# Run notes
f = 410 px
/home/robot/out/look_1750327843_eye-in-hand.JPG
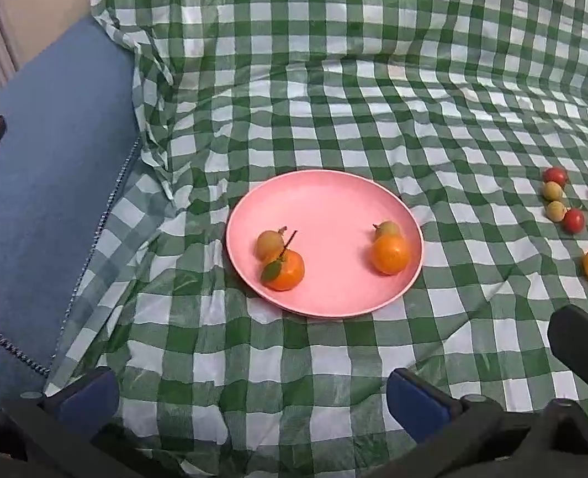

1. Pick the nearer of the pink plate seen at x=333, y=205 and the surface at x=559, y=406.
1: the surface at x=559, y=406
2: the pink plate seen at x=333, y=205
1
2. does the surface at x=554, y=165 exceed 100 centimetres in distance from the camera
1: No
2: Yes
1
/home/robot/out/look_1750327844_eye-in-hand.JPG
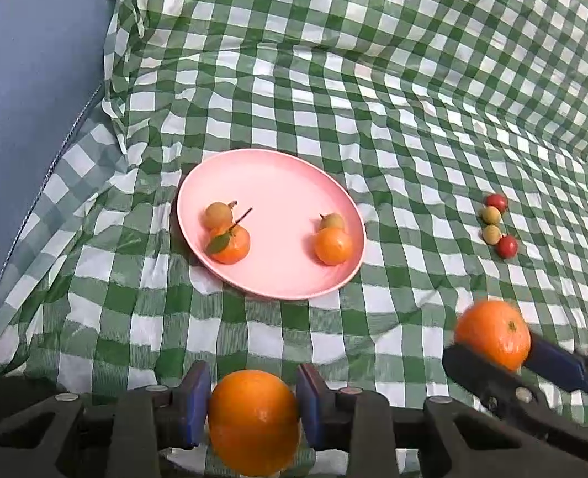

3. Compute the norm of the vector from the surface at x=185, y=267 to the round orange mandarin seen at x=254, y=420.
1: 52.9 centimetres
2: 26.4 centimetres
2
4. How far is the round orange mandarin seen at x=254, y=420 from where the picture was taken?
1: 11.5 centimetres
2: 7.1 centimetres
1
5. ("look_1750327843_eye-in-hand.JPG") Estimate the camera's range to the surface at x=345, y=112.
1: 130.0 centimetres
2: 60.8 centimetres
2
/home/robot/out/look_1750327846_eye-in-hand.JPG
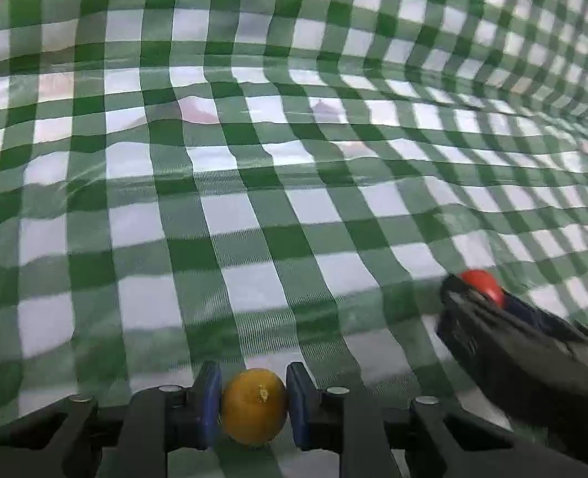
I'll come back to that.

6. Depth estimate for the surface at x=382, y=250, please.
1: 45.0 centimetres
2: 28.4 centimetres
2
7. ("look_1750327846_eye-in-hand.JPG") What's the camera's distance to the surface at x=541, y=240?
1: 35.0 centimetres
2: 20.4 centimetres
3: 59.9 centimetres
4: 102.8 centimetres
1
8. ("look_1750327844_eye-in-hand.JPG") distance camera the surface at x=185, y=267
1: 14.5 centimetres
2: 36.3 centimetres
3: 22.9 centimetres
2
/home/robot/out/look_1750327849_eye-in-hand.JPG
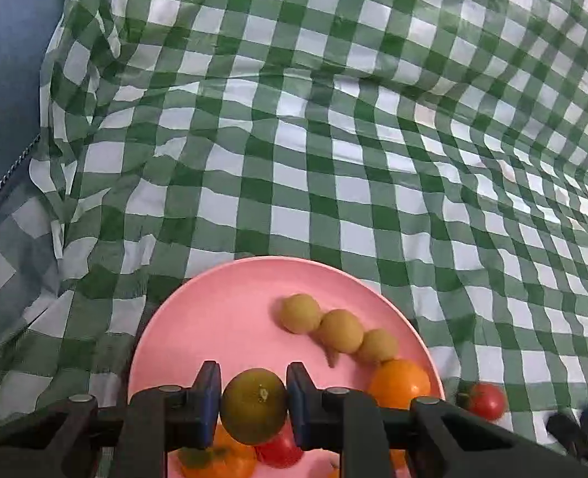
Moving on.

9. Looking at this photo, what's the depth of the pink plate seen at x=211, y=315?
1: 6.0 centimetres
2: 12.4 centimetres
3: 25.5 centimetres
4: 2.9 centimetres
3
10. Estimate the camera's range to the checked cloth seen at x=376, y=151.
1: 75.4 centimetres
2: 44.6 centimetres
2
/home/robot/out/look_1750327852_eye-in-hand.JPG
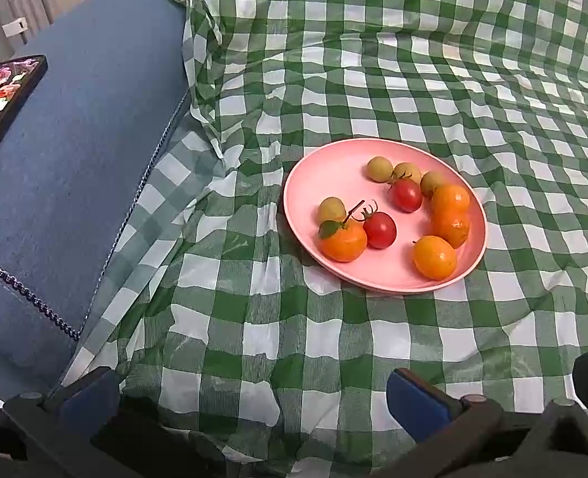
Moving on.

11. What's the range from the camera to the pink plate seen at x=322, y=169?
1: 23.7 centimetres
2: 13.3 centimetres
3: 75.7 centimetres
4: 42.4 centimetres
4
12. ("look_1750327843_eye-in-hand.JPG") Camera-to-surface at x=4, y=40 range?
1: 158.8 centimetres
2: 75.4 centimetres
2
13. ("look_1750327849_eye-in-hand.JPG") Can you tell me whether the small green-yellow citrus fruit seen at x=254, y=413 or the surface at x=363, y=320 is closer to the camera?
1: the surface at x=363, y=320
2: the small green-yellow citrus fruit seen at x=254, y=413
2
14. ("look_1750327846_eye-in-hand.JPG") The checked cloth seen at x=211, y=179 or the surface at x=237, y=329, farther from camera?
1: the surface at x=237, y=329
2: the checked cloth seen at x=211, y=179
2
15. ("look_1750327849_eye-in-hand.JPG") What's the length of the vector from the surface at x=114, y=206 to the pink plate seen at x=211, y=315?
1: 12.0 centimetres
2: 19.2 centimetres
1
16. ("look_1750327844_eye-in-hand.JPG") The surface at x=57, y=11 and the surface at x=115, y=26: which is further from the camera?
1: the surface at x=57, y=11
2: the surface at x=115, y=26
2
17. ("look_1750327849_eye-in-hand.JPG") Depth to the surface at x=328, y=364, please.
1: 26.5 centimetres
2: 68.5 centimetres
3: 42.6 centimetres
1
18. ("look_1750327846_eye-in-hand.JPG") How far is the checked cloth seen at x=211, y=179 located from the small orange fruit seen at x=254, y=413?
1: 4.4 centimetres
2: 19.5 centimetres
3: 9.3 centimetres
2
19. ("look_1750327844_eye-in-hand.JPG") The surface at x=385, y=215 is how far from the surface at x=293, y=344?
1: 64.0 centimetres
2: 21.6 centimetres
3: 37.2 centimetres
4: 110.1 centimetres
2
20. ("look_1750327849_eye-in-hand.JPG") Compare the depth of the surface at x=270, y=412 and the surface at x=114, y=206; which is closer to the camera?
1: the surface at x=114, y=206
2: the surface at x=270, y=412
2
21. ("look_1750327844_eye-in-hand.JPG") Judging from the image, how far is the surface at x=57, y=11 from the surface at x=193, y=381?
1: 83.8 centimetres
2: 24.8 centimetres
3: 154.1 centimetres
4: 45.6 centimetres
4
